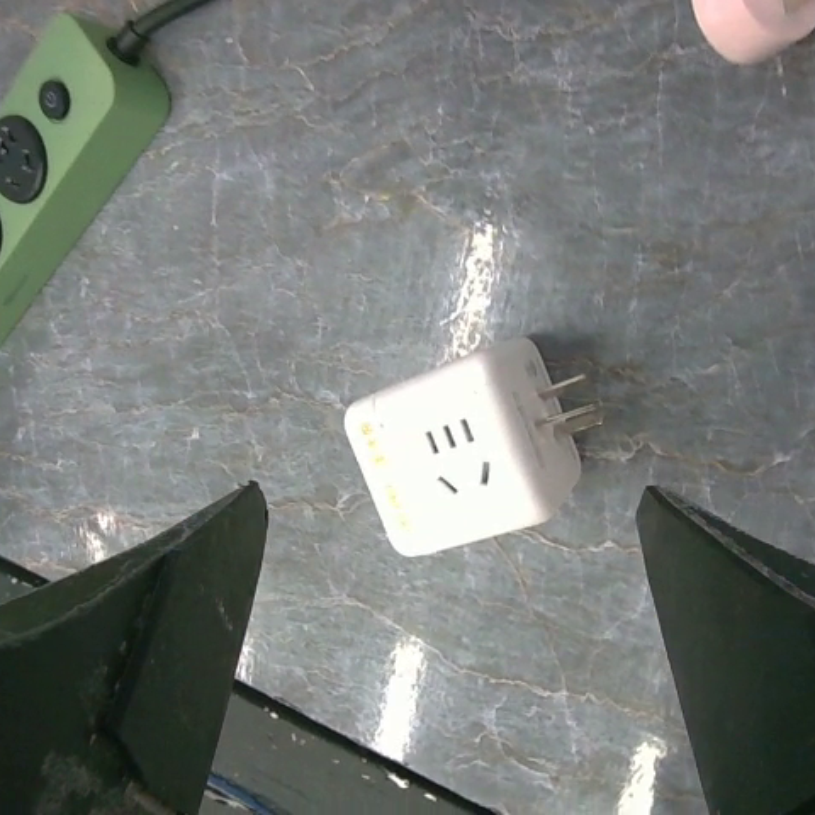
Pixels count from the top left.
- If the plug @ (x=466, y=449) is struck on the side facing away from the green power strip, which way does it get knocked from the camera's view, left or right?
= left
- Which way, right or left in the camera view, would the plug need to slide to close the horizontal gap with the green power strip?
= left
